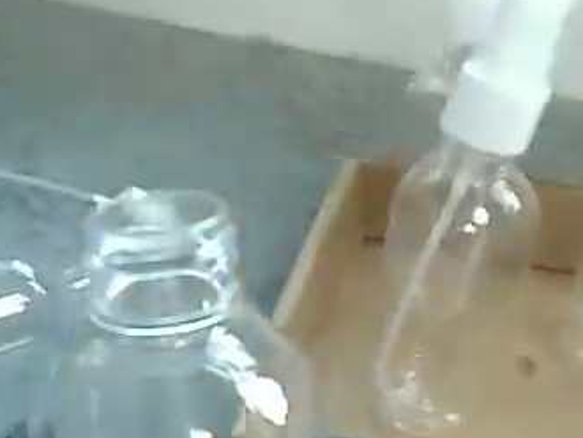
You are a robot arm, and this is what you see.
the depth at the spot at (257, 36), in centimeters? About 50.9 centimeters.
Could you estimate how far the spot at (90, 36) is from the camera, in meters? I'd estimate 0.509 meters.
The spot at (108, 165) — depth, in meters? Estimated at 0.399 meters.
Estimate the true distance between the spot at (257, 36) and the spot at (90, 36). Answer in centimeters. Roughly 10.5 centimeters.
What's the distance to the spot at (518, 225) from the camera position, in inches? About 8.9 inches from the camera.
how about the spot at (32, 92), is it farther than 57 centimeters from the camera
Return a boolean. False
